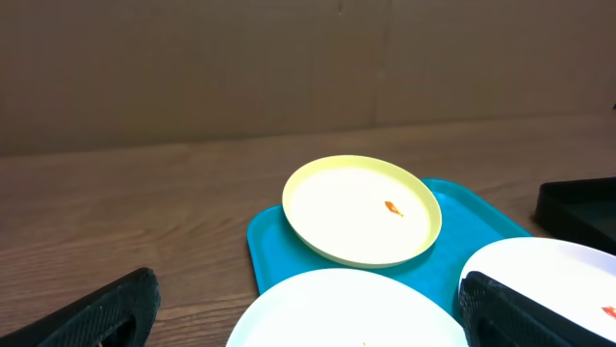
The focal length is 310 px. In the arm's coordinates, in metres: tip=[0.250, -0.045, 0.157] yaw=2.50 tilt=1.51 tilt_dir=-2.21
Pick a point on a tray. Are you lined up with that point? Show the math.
Tray: pixel (273, 246)
Where the gripper would land, going straight down: below the image
Gap right in the image ~ -0.034 m
Gap up in the image ~ 0.196 m
Image right, in the arm's axes = (cos(yaw), sin(yaw)) = (cos(2.50), sin(2.50)) = (-0.801, 0.598)
Image up, in the arm's axes = (-sin(yaw), cos(yaw)) = (-0.598, -0.801)
Move = gap right * image right + gap up * image up = -0.034 * (-0.801, 0.598) + 0.196 * (-0.598, -0.801) = (-0.090, -0.177) m
Target = tip + move = (0.250, -0.045) + (-0.090, -0.177) = (0.160, -0.222) m
Distance to move = sqrt((-0.090)**2 + (-0.177)**2) = 0.199 m
Lined up (within 0.02 m)? 0.199 >= 0.02, so no
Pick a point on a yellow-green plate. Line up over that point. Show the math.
Yellow-green plate: pixel (361, 208)
Where the gripper would land, going straight down: below the image
Gap right in the image ~ 0.069 m
Gap up in the image ~ 0.251 m
Image right, in the arm's axes = (cos(yaw), sin(yaw)) = (cos(2.50), sin(2.50)) = (-0.801, 0.598)
Image up, in the arm's axes = (-sin(yaw), cos(yaw)) = (-0.598, -0.801)
Move = gap right * image right + gap up * image up = 0.069 * (-0.801, 0.598) + 0.251 * (-0.598, -0.801) = (-0.205, -0.160) m
Target = tip + move = (0.250, -0.045) + (-0.205, -0.160) = (0.045, -0.205) m
Distance to move = sqrt((-0.205)**2 + (-0.160)**2) = 0.260 m
Lined up before moving (within 0.02 m)? 0.260 >= 0.02, so no
